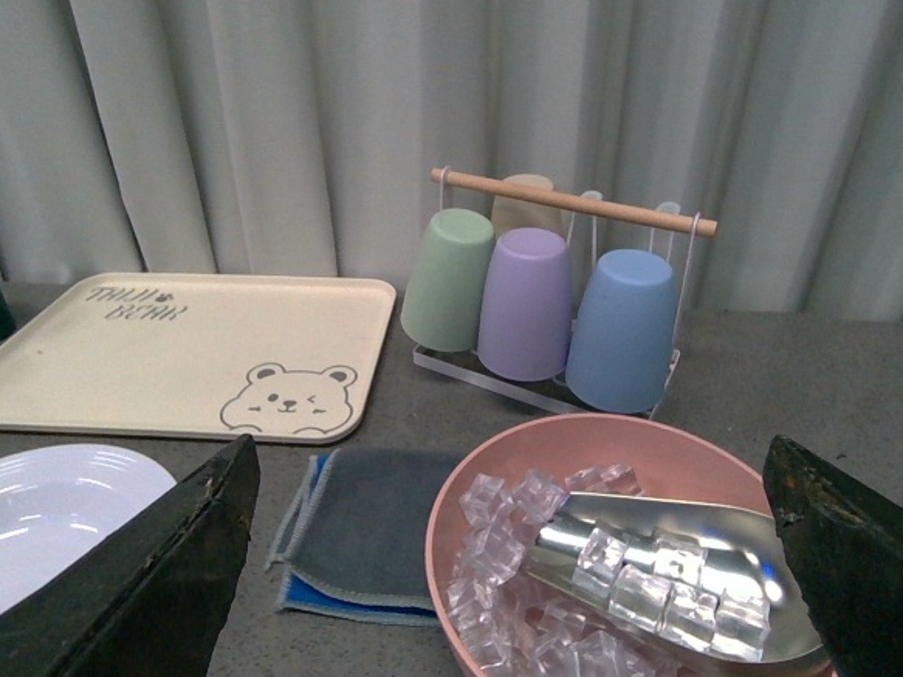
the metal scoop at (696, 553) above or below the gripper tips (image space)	below
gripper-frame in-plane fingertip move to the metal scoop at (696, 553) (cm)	right: 11.7, down: 19.1
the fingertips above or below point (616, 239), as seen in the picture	below
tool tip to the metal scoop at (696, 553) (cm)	26.0
